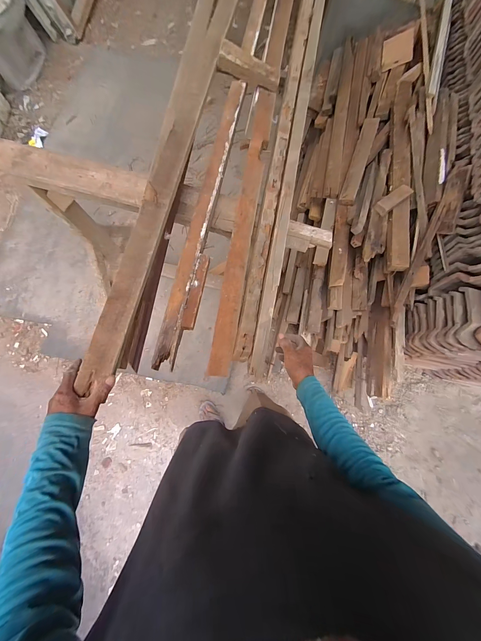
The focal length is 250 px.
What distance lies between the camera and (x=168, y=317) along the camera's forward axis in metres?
0.606

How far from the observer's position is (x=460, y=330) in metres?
0.950

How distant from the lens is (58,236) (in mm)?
1667

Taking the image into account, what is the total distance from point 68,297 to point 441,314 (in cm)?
186.9

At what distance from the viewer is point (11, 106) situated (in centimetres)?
180.0

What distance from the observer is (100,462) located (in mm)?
1340

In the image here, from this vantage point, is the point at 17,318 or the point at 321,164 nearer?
the point at 321,164

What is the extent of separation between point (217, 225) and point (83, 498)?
1539 mm

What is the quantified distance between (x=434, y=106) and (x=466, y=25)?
0.519 meters

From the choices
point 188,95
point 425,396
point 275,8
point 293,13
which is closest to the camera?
point 188,95

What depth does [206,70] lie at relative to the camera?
77.6cm

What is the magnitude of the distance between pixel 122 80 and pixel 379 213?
7.442 ft

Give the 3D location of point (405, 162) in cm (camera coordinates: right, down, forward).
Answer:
(72.5, -69.6, 112.4)

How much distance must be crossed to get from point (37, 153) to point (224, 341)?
2.865 ft

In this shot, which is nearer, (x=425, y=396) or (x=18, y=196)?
(x=425, y=396)

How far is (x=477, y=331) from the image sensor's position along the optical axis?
927 millimetres

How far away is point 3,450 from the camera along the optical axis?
154.8 cm

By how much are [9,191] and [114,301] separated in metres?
1.851

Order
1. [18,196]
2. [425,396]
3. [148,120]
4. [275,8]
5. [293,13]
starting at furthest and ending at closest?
[148,120]
[18,196]
[425,396]
[293,13]
[275,8]

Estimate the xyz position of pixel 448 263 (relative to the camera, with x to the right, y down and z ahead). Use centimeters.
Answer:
(84.3, -22.8, 102.9)

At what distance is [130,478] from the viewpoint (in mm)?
1320

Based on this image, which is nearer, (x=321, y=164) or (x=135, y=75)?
(x=321, y=164)

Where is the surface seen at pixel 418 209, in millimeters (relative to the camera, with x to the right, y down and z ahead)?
(749, -468, 1073)
